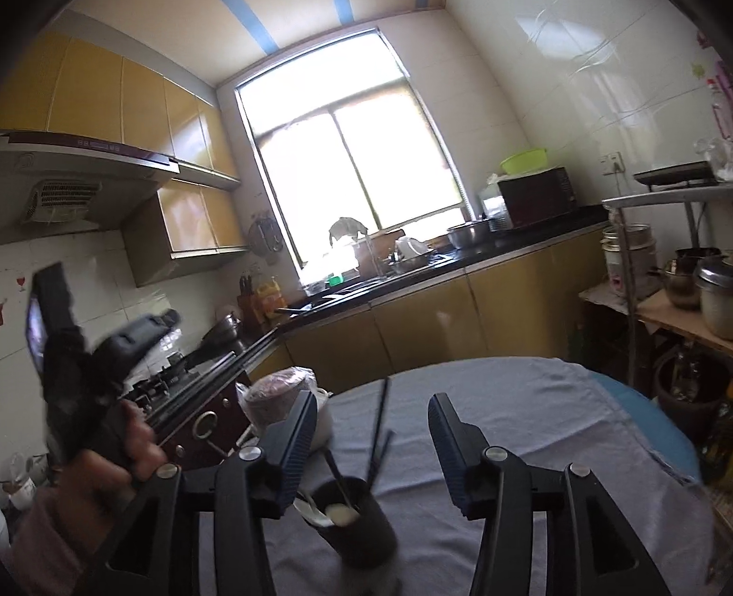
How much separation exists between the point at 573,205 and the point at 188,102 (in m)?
2.26

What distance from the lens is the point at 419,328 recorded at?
47.71 inches

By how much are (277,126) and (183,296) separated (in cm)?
128.1

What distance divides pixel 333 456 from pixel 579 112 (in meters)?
1.68

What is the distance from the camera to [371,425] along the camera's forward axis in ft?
1.81

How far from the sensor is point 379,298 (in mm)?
1216

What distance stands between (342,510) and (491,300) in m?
1.11

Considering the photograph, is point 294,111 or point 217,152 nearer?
point 217,152

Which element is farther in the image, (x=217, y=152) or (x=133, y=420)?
(x=217, y=152)

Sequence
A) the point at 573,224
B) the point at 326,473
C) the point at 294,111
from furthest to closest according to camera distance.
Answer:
the point at 294,111 > the point at 573,224 > the point at 326,473

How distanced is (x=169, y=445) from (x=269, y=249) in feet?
4.75

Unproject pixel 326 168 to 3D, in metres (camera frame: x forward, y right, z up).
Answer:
(1.753, -0.256, 0.841)

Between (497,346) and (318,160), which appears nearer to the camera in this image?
(497,346)

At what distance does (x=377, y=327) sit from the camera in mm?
1231

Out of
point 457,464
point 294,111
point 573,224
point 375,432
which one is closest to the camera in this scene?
point 457,464

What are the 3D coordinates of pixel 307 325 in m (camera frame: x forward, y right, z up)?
(1.264, -0.260, -0.120)

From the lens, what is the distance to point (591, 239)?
41.25 inches

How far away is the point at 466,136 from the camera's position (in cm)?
157.1

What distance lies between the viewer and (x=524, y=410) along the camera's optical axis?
40.9cm

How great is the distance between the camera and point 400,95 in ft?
5.28

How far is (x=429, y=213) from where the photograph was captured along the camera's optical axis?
173.6 cm

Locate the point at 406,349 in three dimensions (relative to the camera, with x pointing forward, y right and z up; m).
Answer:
(1.232, 0.170, -0.221)

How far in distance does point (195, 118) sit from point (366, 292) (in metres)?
1.49
